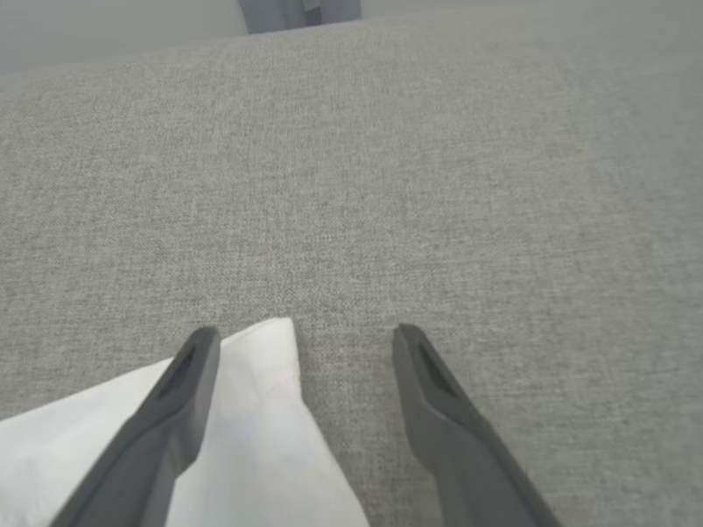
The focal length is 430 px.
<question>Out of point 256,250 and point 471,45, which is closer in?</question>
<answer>It's point 256,250.</answer>
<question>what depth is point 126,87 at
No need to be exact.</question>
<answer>It's roughly 17 cm from the lens.</answer>
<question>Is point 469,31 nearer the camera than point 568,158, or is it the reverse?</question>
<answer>The nearer one is point 568,158.</answer>
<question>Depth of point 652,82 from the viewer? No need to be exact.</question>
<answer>Somewhere near 14 cm.</answer>
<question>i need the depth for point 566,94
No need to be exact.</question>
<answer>I'd estimate 15 cm.</answer>
